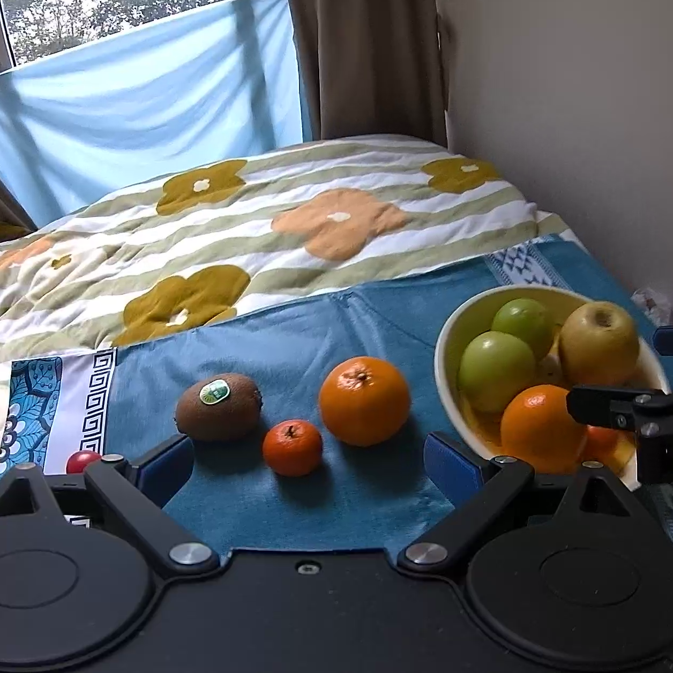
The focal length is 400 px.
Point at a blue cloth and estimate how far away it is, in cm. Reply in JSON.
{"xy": [201, 86], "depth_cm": 123.0}
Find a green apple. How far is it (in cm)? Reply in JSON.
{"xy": [498, 364], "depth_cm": 24.5}
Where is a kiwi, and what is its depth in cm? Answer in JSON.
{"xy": [222, 408], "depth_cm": 27.2}
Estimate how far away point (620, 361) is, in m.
0.229
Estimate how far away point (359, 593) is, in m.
0.054
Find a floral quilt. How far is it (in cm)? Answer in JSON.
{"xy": [203, 246], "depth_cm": 84.4}
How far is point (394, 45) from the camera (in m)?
1.116
